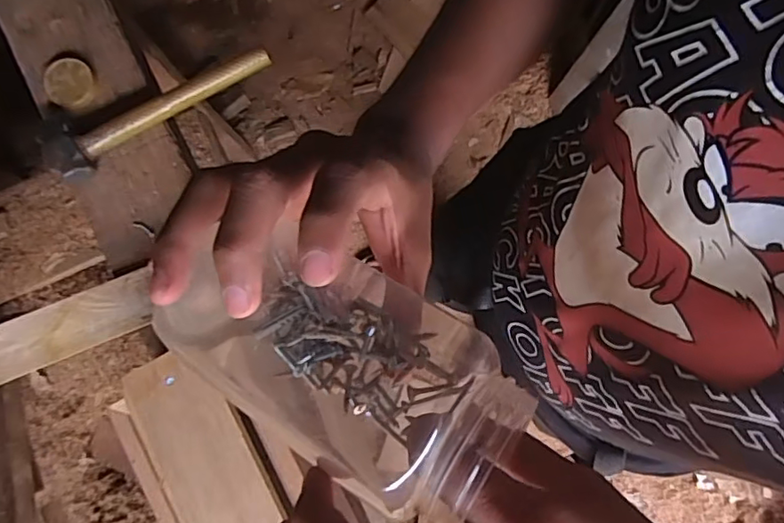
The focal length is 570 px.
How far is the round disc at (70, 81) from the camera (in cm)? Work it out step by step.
Opposite edges: (42, 80), (97, 81)
True size: about 7.0 cm
Apparent size = sqrt((97 - 42)^2 + (81 - 80)^2) = 55 px
Distance from the camera = focal length * true size / apparent size = 570 * 7.0 / 55 = 72.5 cm
